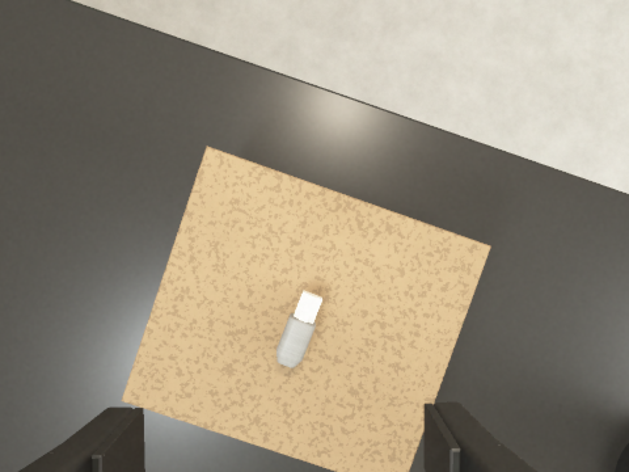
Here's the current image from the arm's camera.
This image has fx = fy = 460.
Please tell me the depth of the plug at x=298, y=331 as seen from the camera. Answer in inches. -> 9.9 in.
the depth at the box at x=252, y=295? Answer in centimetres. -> 26.6 cm.
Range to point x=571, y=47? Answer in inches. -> 45.4 in.
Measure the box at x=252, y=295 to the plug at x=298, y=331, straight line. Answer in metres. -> 0.035 m.
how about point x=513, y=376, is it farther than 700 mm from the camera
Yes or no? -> No.
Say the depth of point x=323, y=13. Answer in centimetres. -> 115.3 cm.
